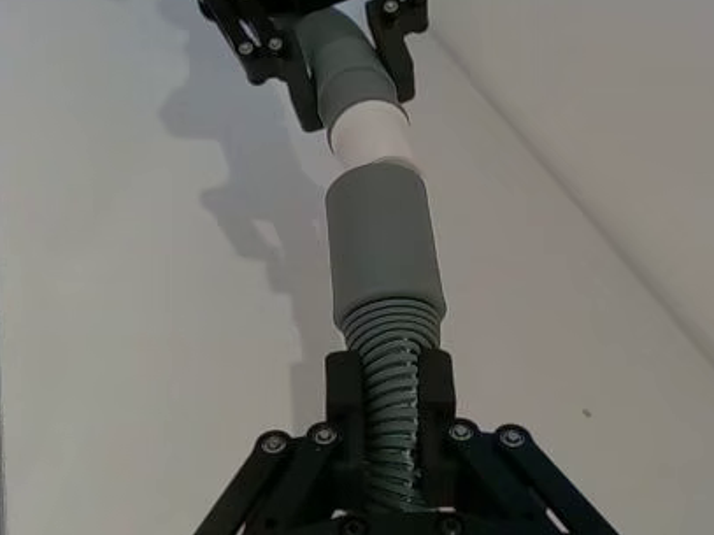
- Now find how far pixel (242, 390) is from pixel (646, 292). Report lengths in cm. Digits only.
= 34.2
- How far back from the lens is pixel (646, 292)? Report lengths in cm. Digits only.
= 53.5
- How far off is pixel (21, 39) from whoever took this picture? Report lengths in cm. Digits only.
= 52.3
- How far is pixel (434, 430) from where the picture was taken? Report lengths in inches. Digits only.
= 6.1
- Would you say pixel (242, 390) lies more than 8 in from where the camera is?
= yes
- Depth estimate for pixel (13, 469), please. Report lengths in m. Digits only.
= 0.279
